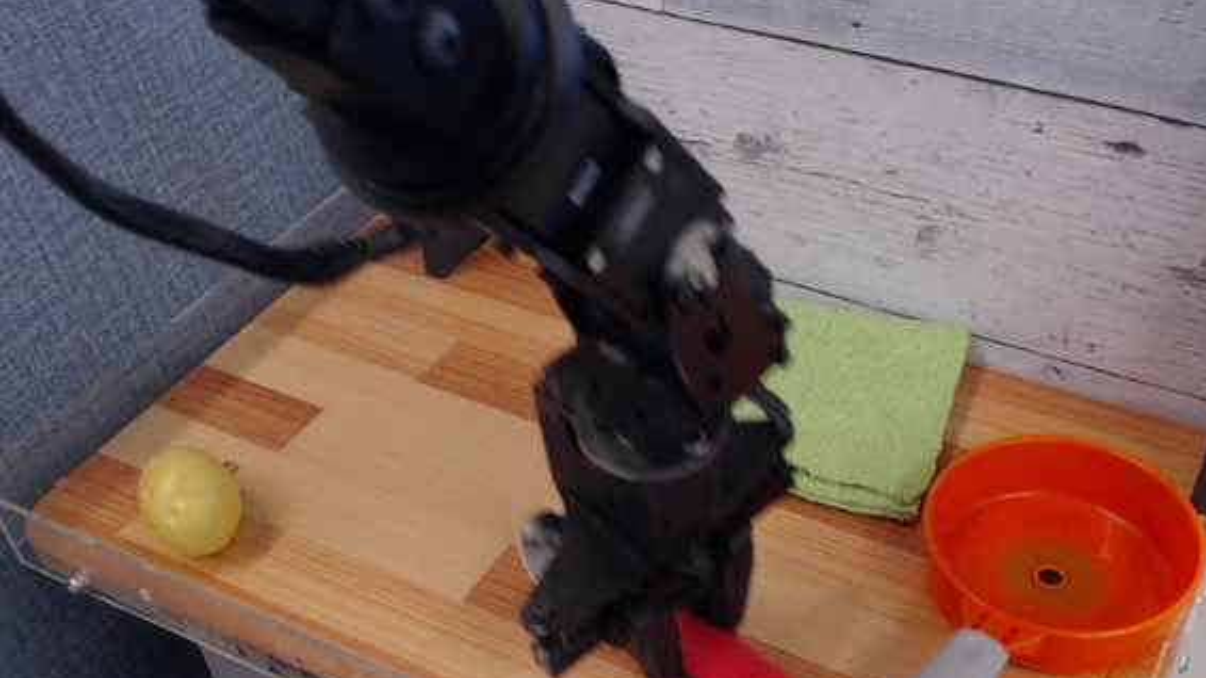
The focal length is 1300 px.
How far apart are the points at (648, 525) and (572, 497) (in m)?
0.04
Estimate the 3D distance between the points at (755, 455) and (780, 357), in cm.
5.8
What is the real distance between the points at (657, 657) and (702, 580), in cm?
3.5
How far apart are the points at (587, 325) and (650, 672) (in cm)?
13.3
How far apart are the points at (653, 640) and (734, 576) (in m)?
0.03
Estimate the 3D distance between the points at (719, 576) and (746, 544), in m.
0.02
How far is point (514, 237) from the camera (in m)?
0.24
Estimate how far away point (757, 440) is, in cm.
39.2
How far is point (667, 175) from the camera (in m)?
0.26
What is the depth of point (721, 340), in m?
0.32
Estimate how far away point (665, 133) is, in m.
0.25
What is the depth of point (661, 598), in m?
0.38
